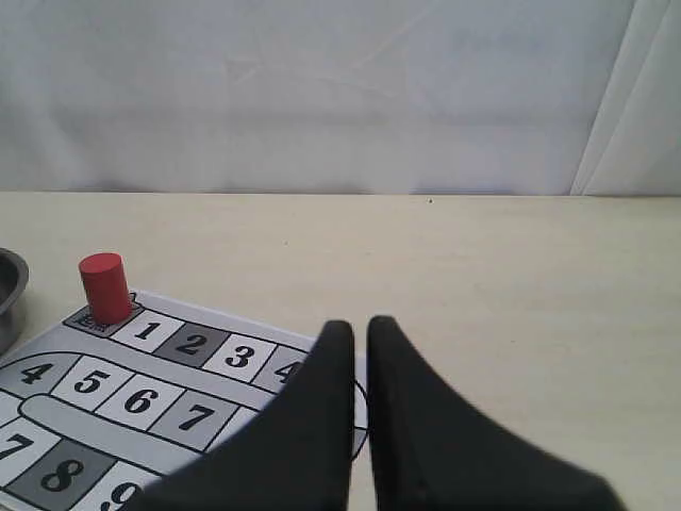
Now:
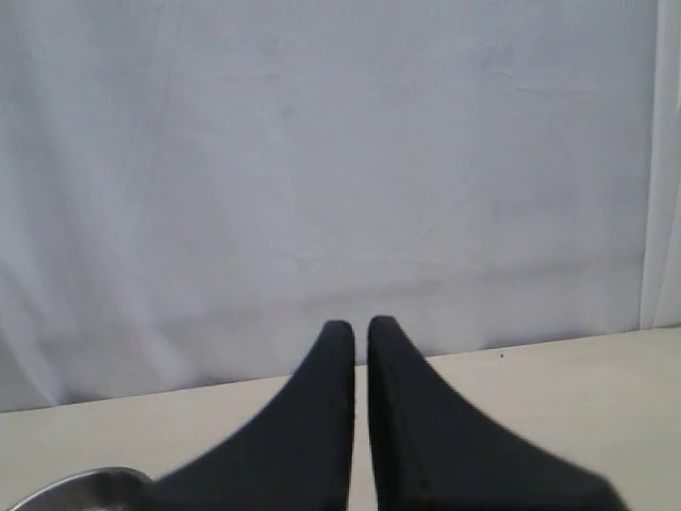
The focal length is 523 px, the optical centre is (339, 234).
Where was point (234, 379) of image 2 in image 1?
[141, 189]
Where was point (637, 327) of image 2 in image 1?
[568, 192]
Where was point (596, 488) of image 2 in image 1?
on the gripper
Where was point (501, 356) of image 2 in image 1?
[430, 201]
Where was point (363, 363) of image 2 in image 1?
[286, 192]
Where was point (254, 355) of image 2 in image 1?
[167, 165]
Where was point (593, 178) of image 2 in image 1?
[568, 20]
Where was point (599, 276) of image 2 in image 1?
[546, 134]
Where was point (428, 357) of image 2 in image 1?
[355, 195]
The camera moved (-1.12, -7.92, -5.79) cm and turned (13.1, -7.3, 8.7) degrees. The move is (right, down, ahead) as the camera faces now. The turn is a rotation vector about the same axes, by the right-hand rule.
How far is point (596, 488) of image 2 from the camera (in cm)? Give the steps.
Same point in image 1: it moves with the camera, so can't triangulate
Depth ≈ 5.3 cm
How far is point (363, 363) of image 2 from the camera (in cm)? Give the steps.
Same point in image 1: (286, 192)
Lens distortion: small
With the camera's turn undone = (286, 192) rotated by (-13.1, 7.3, -8.7) degrees = (356, 315)
Disparity in y = 315 - 363 = -48 px
Pixels from centre = 315 - 234 = 81 px
Depth = (focal length * move down - pixels from centre * move ahead) / disparity = (523 * (-7.92) - 81 * (-5.79)) / (-48) = (-4142.16 - (-468.99)) / (-48) = -3673.17 / (-48) = 76.5 cm
